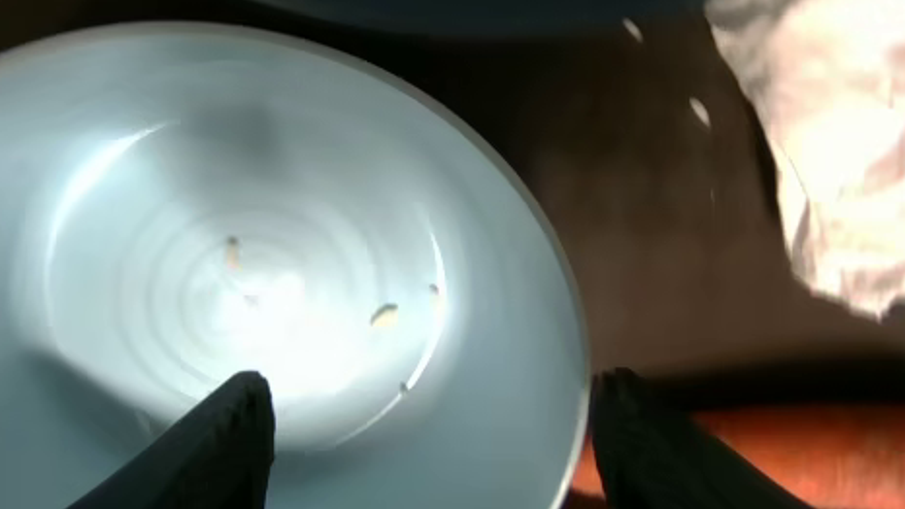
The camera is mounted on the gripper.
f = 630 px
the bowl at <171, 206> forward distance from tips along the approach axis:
4.3 centimetres.
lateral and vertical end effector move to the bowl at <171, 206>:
5.3 centimetres left / 1.0 centimetres up.
